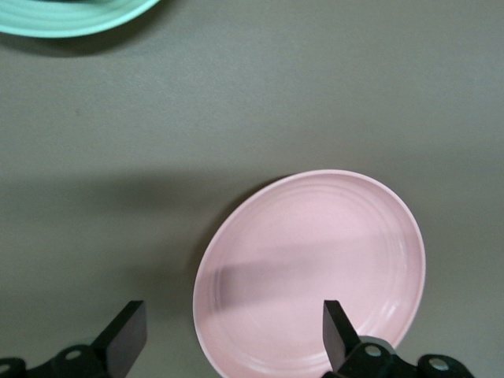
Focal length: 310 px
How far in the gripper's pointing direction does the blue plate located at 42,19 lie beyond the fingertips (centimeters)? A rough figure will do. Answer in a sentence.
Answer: Along where the gripper points, the separation between its tips and the blue plate located at 42,19 is 3 cm.
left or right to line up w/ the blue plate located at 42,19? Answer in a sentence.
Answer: Aligning the TCP with the blue plate located at 42,19 requires a shift to the left.
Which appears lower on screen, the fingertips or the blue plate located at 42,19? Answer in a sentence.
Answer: The fingertips are lower in the photo.
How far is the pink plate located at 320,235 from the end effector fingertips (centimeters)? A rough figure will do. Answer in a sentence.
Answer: Right now, the pink plate located at 320,235 is 12 cm from the gripper tips.
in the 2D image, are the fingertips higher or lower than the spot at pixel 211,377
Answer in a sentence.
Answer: The fingertips are higher in the 2D image.
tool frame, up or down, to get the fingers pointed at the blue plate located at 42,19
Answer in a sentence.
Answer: In gripper coordinates, pointing straight at the blue plate located at 42,19 requires the gripper to move up.
